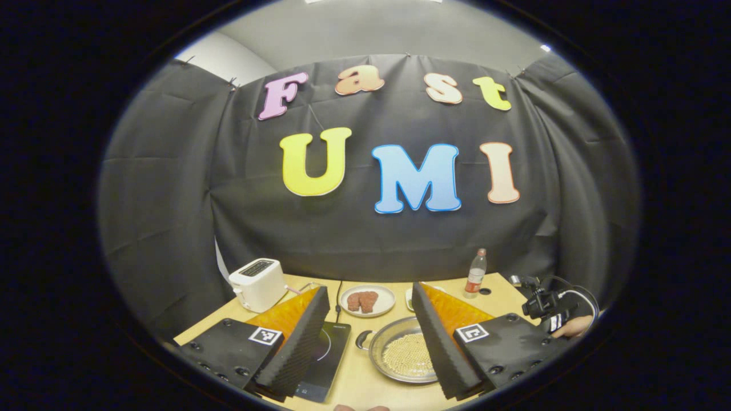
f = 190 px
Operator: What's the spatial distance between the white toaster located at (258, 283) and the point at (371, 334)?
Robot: 44.0 centimeters
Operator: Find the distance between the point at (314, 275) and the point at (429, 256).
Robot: 57.0 centimeters
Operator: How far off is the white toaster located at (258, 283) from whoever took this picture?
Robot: 52.8 centimeters
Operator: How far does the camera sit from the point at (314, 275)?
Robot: 84.1 centimeters
